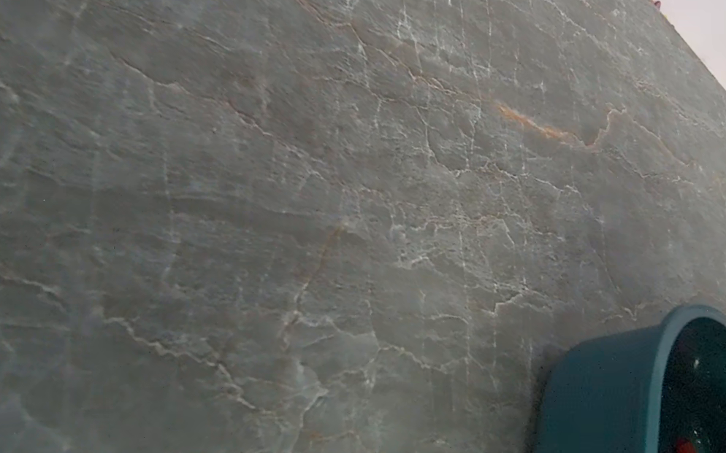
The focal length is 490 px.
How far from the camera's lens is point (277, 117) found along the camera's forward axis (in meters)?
0.185

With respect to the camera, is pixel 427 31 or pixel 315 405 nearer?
pixel 315 405

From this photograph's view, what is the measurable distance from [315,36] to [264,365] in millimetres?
116

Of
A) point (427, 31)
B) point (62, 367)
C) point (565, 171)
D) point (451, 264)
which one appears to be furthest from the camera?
point (565, 171)

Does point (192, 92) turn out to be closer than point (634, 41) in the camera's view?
Yes

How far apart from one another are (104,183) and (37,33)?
4.3 cm

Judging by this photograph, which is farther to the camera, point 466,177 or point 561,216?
point 561,216

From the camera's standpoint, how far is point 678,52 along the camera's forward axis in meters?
0.360

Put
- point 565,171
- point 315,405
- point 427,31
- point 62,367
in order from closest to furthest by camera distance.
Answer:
point 62,367 → point 315,405 → point 427,31 → point 565,171

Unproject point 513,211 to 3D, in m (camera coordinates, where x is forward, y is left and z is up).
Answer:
(0.229, -0.074, 0.007)

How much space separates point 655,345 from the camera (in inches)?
6.27

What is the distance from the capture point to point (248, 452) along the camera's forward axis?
15.7 cm

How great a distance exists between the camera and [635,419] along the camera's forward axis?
0.494 ft

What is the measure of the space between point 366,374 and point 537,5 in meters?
0.222

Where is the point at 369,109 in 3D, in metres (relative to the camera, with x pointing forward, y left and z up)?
(0.203, -0.005, 0.045)

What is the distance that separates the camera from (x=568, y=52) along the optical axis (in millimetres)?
281

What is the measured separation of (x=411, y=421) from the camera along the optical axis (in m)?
0.181

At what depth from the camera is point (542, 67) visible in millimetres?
264

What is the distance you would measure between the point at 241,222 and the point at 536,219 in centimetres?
14.0

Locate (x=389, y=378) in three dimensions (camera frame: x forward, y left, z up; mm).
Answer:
(181, -11, -51)

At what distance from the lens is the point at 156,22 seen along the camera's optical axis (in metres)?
0.173

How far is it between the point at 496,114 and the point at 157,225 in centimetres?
15.6

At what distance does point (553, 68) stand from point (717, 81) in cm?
24.6
